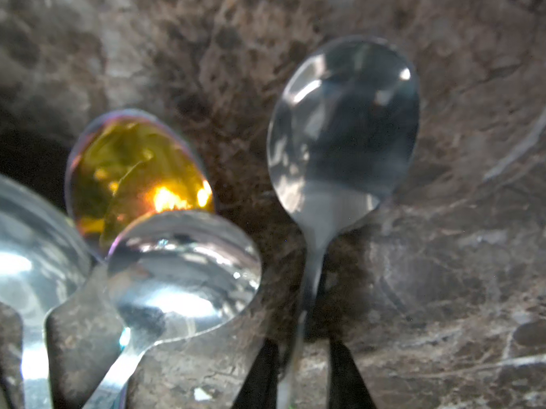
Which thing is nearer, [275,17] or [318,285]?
[275,17]

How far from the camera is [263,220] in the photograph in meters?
0.080

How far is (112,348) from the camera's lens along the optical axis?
0.100 m

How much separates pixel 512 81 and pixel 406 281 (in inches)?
2.36

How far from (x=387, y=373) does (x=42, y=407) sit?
0.408 feet

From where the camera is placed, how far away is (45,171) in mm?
79

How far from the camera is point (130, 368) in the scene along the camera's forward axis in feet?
0.292

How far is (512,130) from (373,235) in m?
0.046

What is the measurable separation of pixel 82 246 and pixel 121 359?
0.115 ft

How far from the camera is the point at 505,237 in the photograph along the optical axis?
0.254 feet

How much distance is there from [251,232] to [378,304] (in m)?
0.048

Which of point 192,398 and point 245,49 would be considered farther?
point 192,398

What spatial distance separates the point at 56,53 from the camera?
0.227ft

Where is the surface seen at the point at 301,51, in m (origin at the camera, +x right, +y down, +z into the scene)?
(0.007, -0.035, 0.065)

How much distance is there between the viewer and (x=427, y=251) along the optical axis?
8.1 centimetres

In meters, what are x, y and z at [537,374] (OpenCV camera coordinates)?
(0.102, 0.061, 0.095)

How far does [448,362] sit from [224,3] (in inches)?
5.05

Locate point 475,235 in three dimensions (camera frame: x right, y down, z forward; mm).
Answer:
(63, 9, 78)

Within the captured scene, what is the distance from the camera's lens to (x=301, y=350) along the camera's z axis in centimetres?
9.5

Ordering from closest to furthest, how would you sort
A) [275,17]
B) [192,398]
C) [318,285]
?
[275,17]
[318,285]
[192,398]

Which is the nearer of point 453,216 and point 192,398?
point 453,216

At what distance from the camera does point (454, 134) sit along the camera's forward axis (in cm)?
6.8

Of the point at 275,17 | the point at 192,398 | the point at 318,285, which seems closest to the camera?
the point at 275,17
